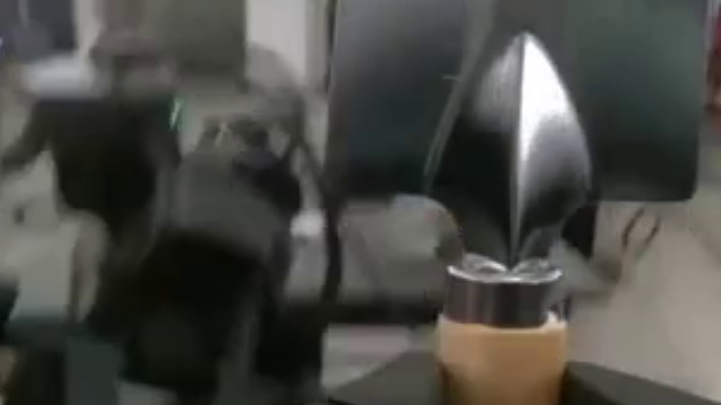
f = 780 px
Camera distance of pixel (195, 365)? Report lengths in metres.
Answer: 0.307 metres
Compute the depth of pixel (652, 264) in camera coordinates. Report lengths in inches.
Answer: 166.9 inches
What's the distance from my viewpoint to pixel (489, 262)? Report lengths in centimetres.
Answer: 9.4 centimetres
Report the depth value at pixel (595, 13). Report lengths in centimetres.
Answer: 9.7 centimetres
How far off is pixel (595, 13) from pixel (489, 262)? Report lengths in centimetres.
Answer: 3.4 centimetres
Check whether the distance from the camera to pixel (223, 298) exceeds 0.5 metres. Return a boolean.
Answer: False
